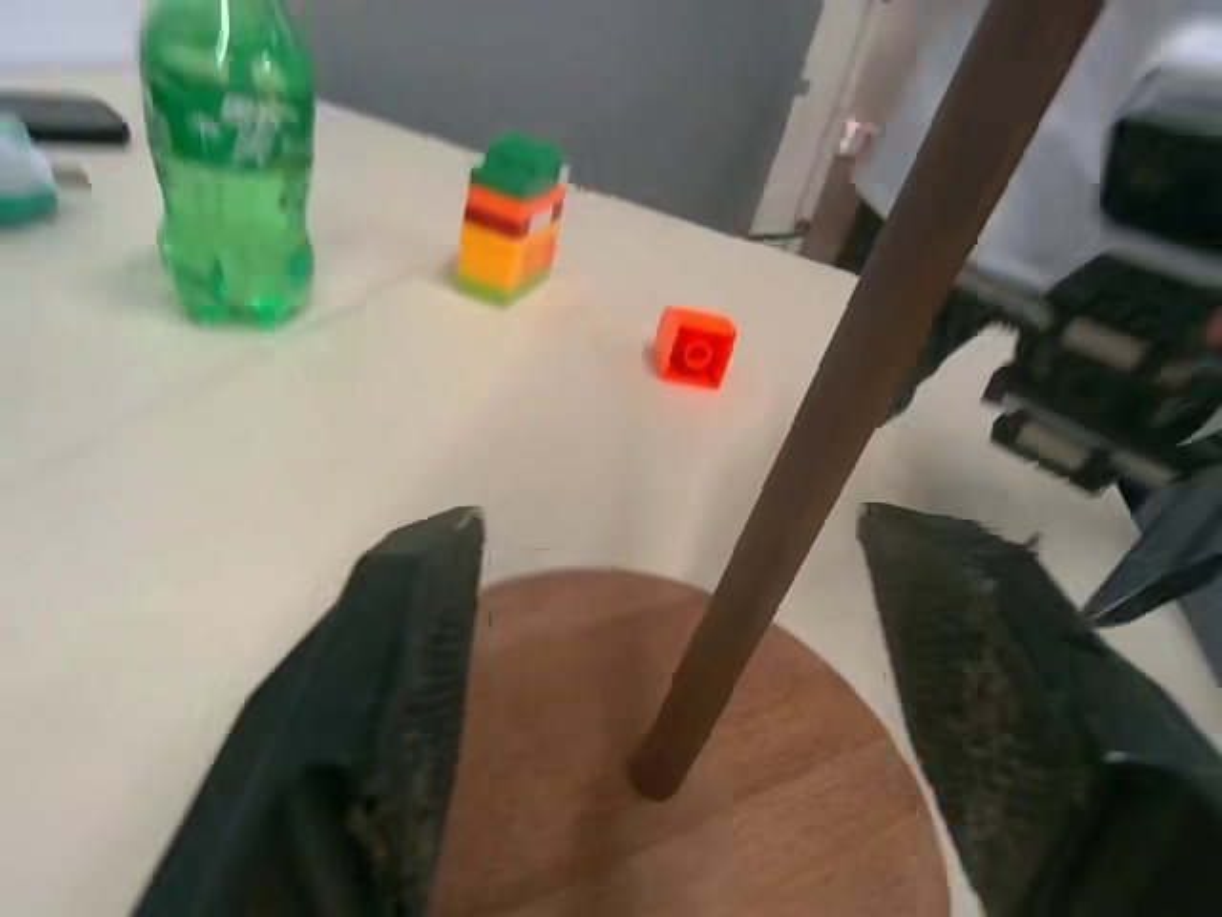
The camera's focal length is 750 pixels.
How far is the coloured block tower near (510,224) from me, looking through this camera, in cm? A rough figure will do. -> Depth: 37 centimetres.
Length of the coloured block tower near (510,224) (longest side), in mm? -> 88 millimetres or so.
